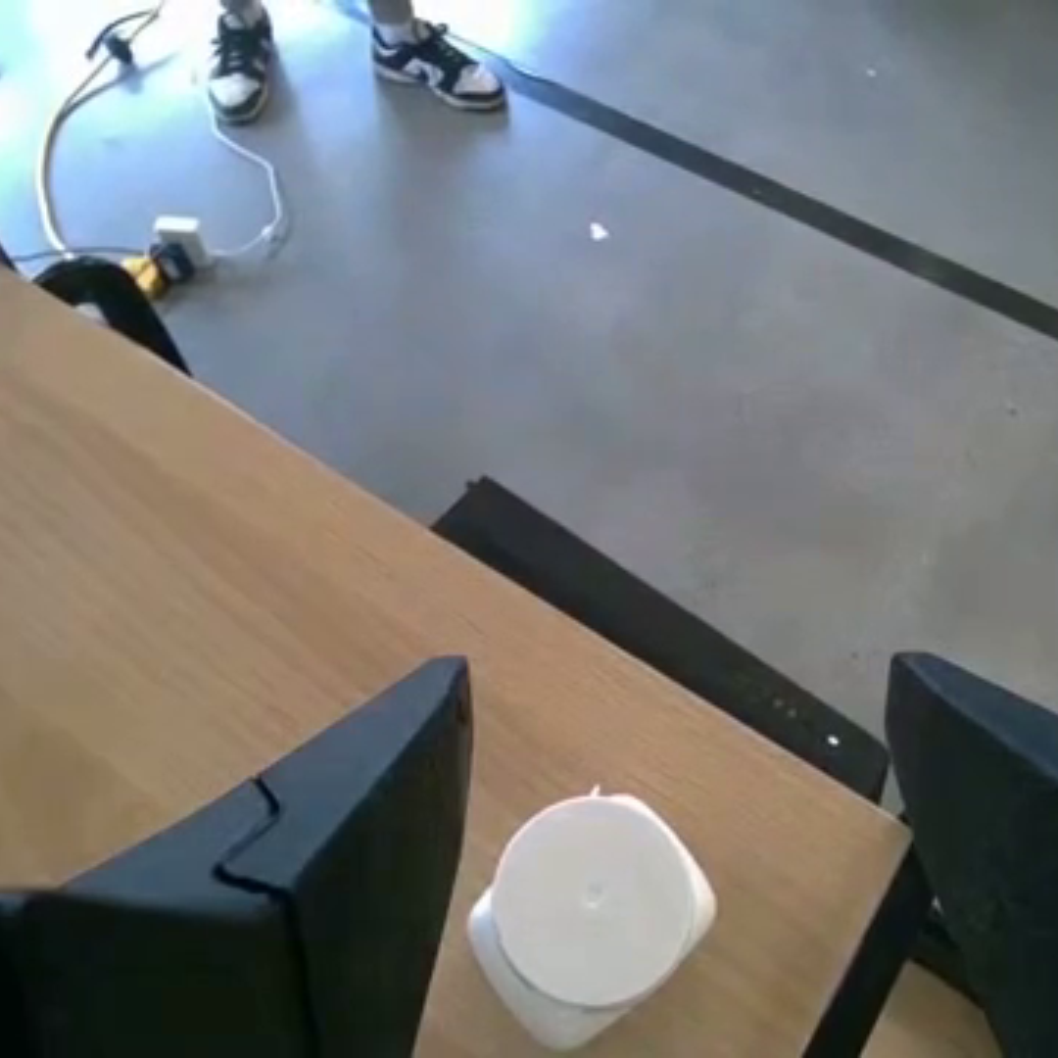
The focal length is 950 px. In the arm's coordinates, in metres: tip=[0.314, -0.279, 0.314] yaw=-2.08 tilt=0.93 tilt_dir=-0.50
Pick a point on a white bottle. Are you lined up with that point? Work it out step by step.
White bottle: at (592, 909)
Where the gripper would land if lowered straight down: (663, 875)
Error right in the picture ≈ -0.014 m
Error up in the picture ≈ -0.006 m
Picture right, in the arm's axes = (cos(yaw), sin(yaw)) = (cos(-2.08), sin(-2.08)) = (-0.487, -0.873)
Picture up, in the arm's axes = (-sin(yaw), cos(yaw)) = (0.873, -0.487)
Move = error right · picture right + error up · picture up = -0.014 · (-0.487, -0.873) + (-0.006) · (0.873, -0.487) = (0.002, 0.015) m
Goal = tip + move = (0.314, -0.279) + (0.002, 0.015) = (0.316, -0.264) m
Distance to move = √(0.002² + 0.015²) = 0.015 m
Lined up (within 0.02 m)? 0.015 < 0.02, so yes
